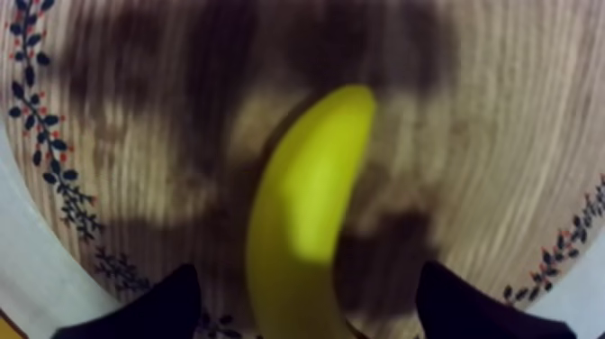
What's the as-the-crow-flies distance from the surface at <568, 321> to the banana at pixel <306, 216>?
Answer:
0.227 m
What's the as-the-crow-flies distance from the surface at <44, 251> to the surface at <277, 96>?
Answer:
0.160 m
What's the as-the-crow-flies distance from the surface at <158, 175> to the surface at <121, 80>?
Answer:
0.041 m
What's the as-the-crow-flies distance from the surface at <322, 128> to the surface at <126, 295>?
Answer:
0.130 m
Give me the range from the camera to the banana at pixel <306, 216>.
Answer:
0.111 m
